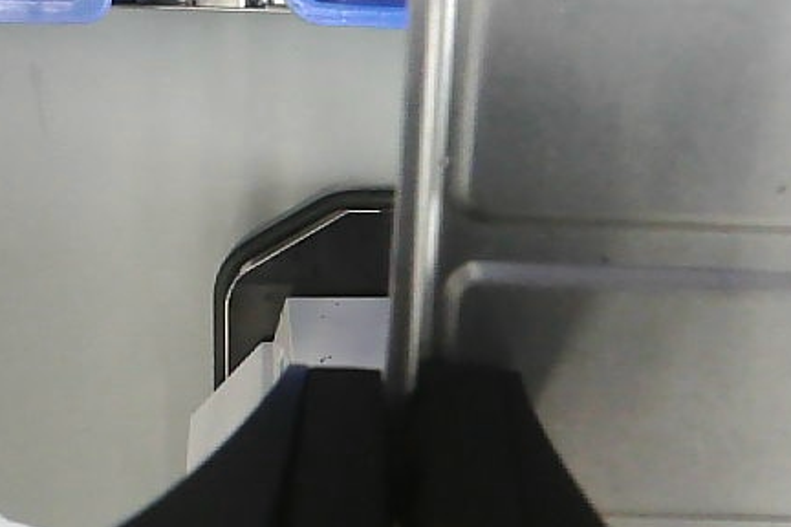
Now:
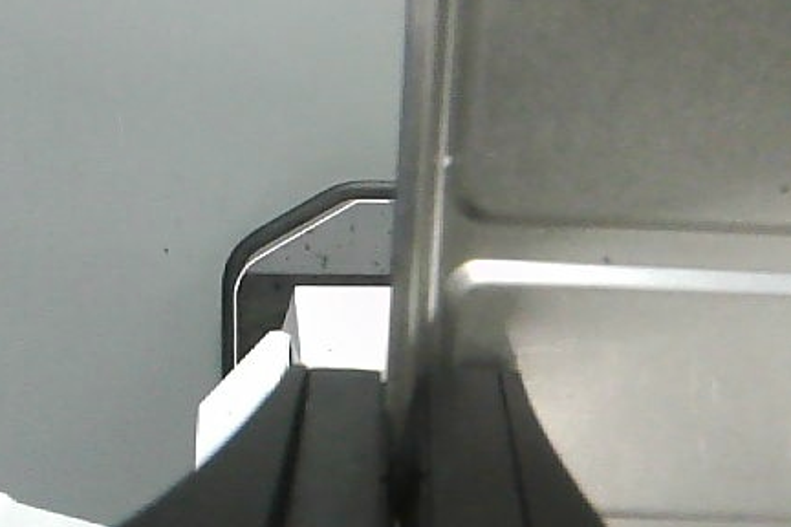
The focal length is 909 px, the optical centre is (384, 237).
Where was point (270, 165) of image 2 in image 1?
[257, 177]
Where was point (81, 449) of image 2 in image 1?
[71, 460]
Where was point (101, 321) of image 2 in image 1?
[91, 332]
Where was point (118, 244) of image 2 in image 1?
[108, 256]
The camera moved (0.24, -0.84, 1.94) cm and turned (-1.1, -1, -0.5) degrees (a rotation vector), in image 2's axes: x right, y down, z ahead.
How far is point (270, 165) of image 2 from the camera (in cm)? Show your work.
Match in image 1: (257, 177)
Lens distortion: small
With the camera's turn undone = (257, 177) rotated by (1.1, 1, 0.5) degrees = (274, 159)
Disparity in y = 159 − 165 = -6 px, too small to triangulate
Depth ≈ 95.2 cm
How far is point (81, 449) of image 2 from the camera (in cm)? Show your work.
Match in image 1: (71, 460)
Lens distortion: small
With the camera's turn undone = (71, 460) rotated by (1.1, 1, 0.5) degrees = (88, 438)
Disparity in y = 438 − 449 = -11 px
Pixels from centre = 438 − 237 = 201 px
Depth = (focal length × move down − pixels from centre × move ahead) ÷ disparity = (909 × (-0.84) − 201 × 1.94) ÷ (-11) = (-763.56 − 389.94) ÷ (-11) = -1153.5 ÷ (-11) = 104.9 cm
